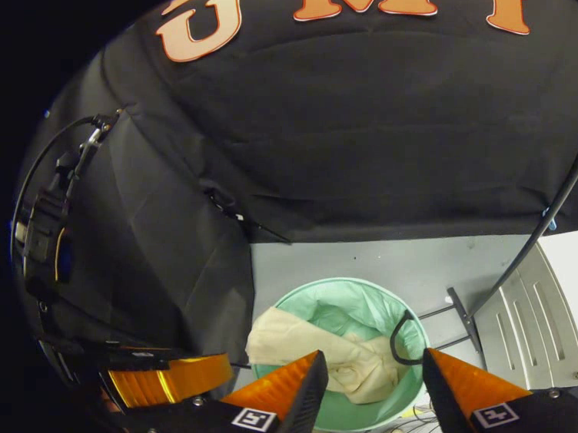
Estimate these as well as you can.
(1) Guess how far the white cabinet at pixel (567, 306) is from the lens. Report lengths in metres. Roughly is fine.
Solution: 0.18 metres
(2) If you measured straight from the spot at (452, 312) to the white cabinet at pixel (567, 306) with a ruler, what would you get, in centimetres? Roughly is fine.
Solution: 67 centimetres
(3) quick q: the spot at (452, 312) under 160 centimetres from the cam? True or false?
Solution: True
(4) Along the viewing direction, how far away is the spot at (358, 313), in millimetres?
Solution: 600 millimetres
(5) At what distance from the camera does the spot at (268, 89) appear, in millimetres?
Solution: 645 millimetres
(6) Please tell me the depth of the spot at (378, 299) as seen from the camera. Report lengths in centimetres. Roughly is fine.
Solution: 51 centimetres
